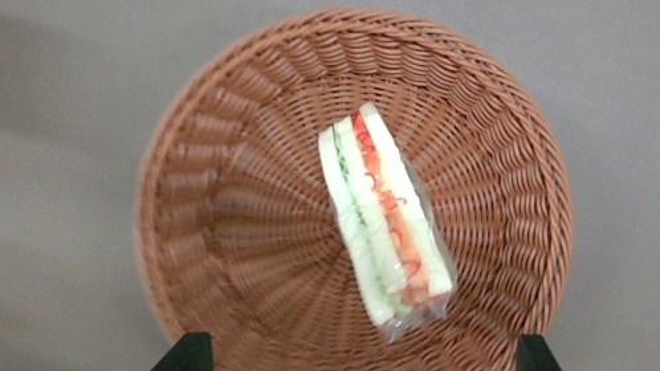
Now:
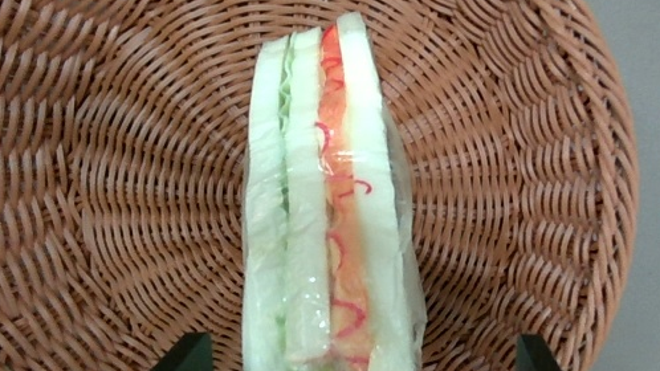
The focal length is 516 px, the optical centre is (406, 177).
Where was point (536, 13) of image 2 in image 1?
[473, 77]
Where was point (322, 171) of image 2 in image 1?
[377, 198]
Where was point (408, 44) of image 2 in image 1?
[405, 110]
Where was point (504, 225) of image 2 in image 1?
[494, 207]
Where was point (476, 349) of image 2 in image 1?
[498, 290]
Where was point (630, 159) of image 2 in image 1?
[552, 146]
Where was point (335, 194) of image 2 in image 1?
[388, 208]
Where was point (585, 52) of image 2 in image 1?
[508, 92]
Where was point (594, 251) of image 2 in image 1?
[548, 206]
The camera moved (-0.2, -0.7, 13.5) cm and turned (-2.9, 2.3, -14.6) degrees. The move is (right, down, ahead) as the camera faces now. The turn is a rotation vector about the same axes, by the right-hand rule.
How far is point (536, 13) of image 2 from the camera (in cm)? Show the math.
Same point in image 1: (473, 77)
Lens distortion: small
Without the rotation = (473, 77) rotated by (2.9, -2.3, 14.6) degrees = (479, 68)
Parallax in x = 479 - 536 = -57 px
Pixels from centre = 479 - 406 = 73 px
Depth = (focal length * move right - pixels from centre * move ahead) / parallax = (516 * (-0.2) - 73 * 13.5) / (-57) = (-103.2 - 985.5) / (-57) = -1088.7 / (-57) = 19.1 cm
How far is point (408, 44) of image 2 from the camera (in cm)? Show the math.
Same point in image 1: (405, 110)
Lens distortion: small
Without the rotation = (405, 110) rotated by (2.9, -2.3, 14.6) degrees = (405, 83)
Parallax in y = 83 - 44 = 39 px
Pixels from centre = 83 - 177 = -94 px
Depth = (focal length * move down - pixels from centre * move ahead) / parallax = (516 * (-0.7) - (-94) * 13.5) / 39 = (-361.2 - (-1269)) / 39 = 907.8 / 39 = 23.3 cm
